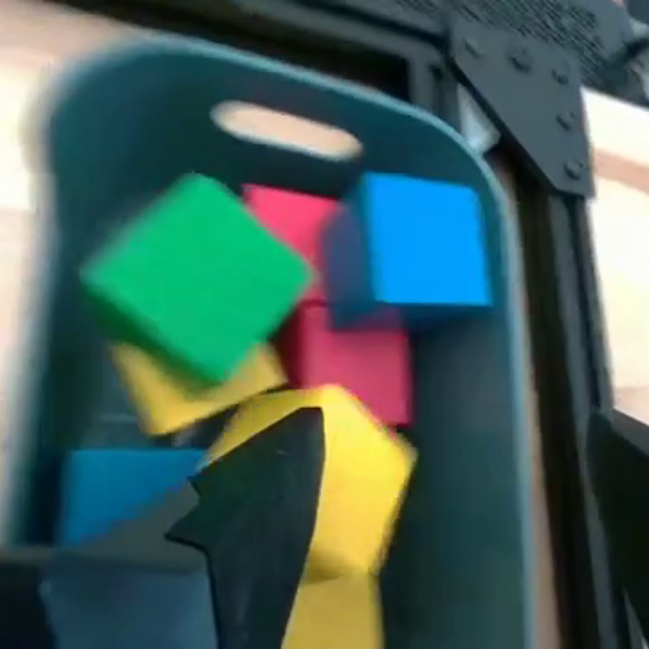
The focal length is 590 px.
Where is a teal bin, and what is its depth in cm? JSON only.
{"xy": [134, 134], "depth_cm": 12.8}
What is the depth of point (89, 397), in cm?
14.2
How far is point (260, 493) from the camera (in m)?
0.073
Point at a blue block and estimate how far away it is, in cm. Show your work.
Position in the image: (402, 242)
Edge pixels: (324, 257), (483, 239)
Size in pixels = √((483 - 324)² + (257 - 239)²) = 160 px
Physical size ≈ 3.8 cm
Distance = focal length · physical size / size in pixels = 590 · 3.8 / 160 = 14.0 cm
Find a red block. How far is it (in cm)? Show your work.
Position in the image: (354, 359)
Edge pixels: (279, 341), (410, 381)
Size in pixels = √((410 - 279)² + (381 - 341)²) = 137 px
Physical size ≈ 3.6 cm
Distance = focal length · physical size / size in pixels = 590 · 3.6 / 137 = 15.5 cm
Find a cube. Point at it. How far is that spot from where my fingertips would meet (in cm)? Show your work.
Where the fingertips would meet: pixel (457, 425), depth ≈ 10.9 cm
Cube: pixel (193, 280), depth ≈ 10.6 cm
Forward = object depth - fingertip depth = 10.6 - 10.9 = -0.3 cm
Right of the fingertips ≈ -4.8 cm
Down from the fingertips ≈ -2.7 cm
Distance = √(forward² + right² + down²) = √((-0.3)² + (-4.8)² + (-2.7)²) = 5.5 cm
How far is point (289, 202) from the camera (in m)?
0.149
